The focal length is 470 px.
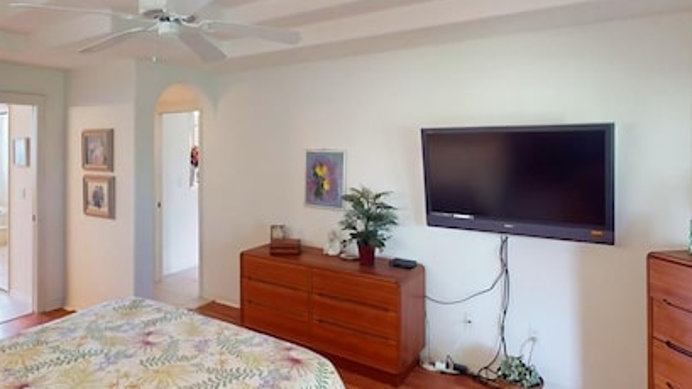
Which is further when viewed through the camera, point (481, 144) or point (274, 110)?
point (274, 110)

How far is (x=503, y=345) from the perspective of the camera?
129 inches

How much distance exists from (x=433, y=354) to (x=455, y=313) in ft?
1.18

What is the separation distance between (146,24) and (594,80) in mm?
2485

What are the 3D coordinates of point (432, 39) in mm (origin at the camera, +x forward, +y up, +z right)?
(3177, 1028, 558)

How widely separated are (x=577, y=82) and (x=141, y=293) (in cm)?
362

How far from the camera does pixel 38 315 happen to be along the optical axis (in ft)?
13.7

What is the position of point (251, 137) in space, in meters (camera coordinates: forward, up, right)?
(4.28, 0.52, -0.88)

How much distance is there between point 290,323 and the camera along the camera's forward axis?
350 centimetres

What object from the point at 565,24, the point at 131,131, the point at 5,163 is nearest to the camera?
the point at 565,24

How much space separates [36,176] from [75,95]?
32.8 inches

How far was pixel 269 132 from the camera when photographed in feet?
13.7

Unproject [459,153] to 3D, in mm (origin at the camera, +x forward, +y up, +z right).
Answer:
(3100, 267, 709)

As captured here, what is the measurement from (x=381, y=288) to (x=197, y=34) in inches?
75.4

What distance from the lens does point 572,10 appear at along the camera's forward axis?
2609mm

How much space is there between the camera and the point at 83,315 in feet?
7.74

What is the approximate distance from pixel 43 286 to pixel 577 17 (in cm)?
475

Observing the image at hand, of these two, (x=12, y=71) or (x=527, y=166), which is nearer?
(x=527, y=166)

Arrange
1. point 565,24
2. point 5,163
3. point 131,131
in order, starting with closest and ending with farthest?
point 565,24, point 131,131, point 5,163

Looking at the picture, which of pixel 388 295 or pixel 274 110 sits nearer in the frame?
pixel 388 295

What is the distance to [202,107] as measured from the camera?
177 inches

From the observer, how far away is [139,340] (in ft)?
6.79

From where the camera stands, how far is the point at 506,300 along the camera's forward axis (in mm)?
3239
